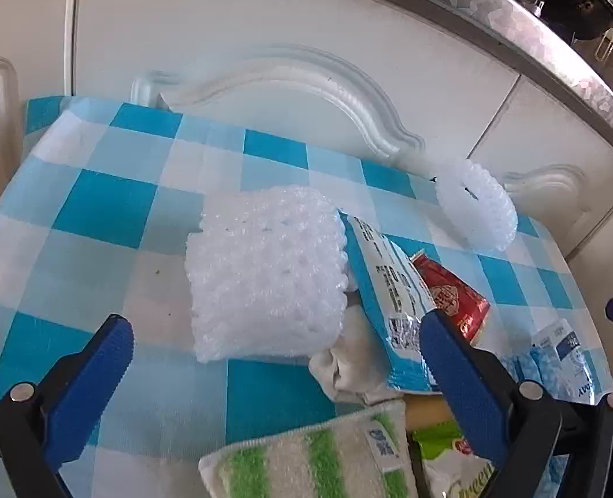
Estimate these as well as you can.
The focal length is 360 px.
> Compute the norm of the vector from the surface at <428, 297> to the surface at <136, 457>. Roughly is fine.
roughly 7 inches
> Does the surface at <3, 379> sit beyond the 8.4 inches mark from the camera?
no
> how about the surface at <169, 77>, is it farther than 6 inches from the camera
yes
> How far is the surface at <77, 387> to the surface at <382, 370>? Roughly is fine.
Close to 5 inches.
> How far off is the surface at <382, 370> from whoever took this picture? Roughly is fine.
It's about 6 inches away.
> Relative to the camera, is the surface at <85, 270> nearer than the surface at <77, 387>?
no
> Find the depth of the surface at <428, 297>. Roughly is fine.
The surface at <428, 297> sits about 8 inches away.
